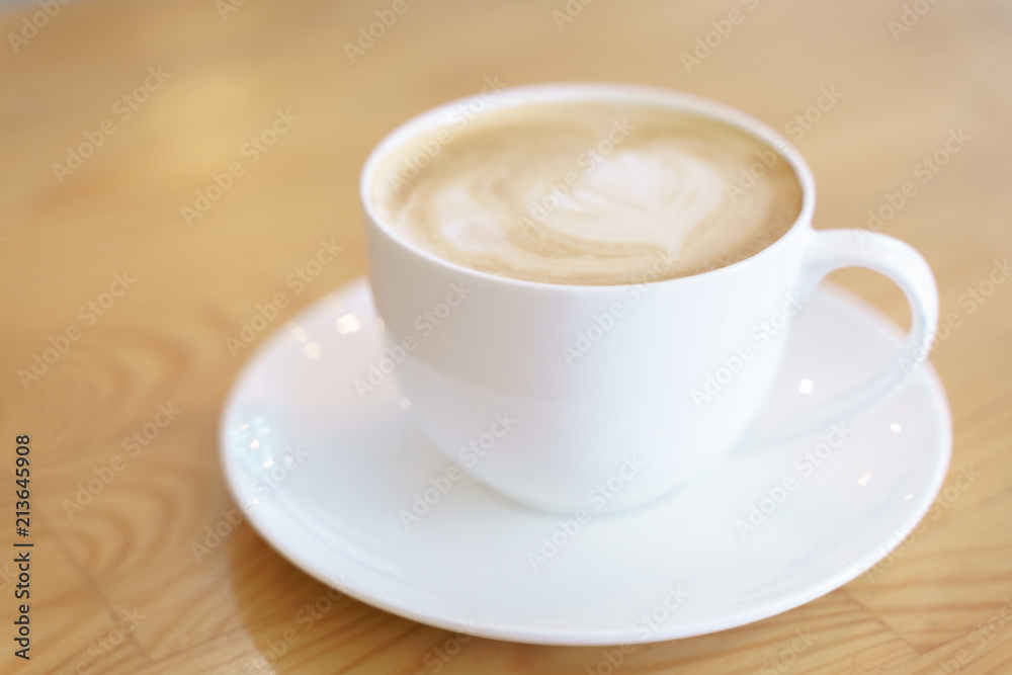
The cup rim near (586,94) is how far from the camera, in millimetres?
369 millimetres.
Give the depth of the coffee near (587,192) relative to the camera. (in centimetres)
33.2 centimetres.
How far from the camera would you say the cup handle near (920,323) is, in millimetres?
316 millimetres.
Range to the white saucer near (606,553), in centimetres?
31.3 centimetres.
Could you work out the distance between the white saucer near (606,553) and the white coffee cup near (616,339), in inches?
1.8 inches.
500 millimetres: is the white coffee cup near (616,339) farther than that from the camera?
No.
